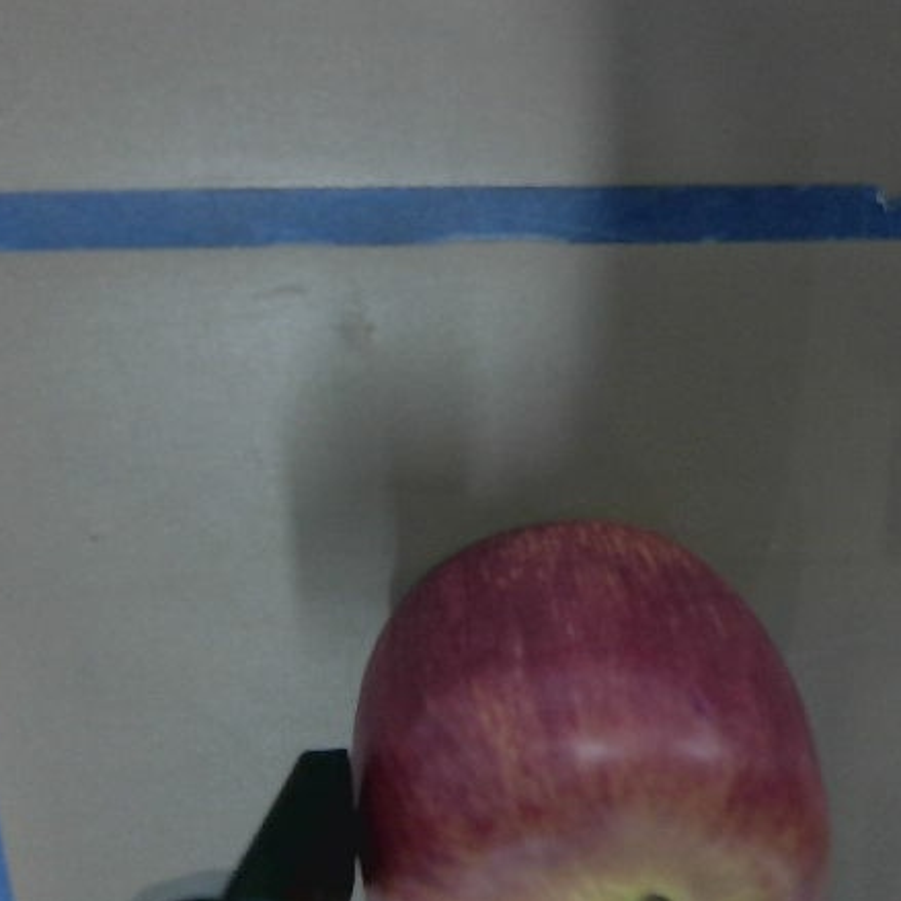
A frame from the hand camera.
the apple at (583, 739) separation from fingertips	4.1cm
